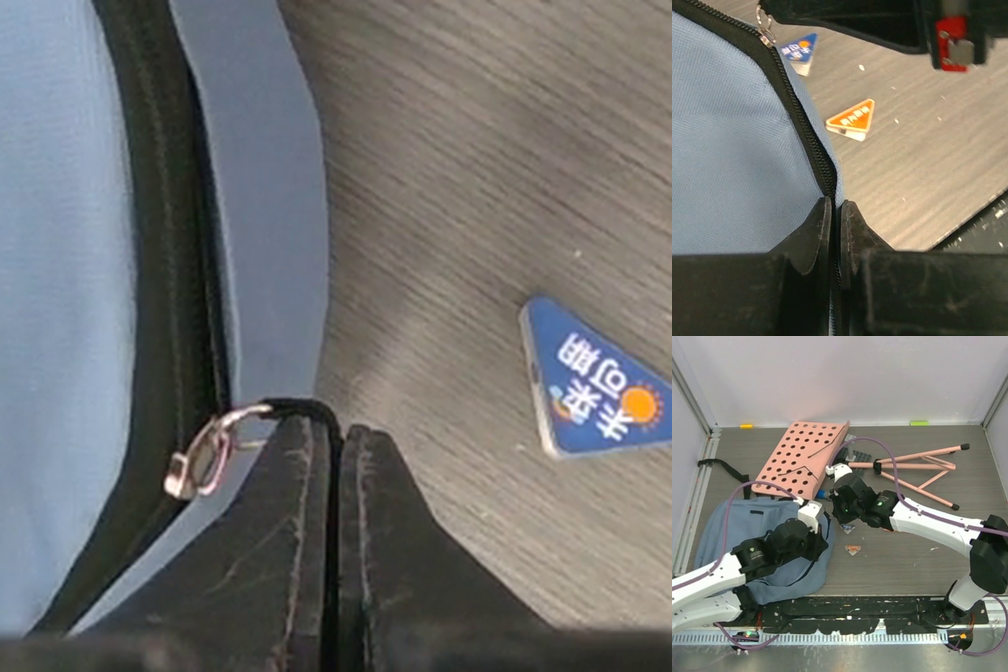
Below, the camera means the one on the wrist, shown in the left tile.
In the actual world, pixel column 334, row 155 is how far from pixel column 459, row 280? 4.4 centimetres
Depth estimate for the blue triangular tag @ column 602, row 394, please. 26.0 centimetres
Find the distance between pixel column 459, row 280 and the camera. 27.5 centimetres
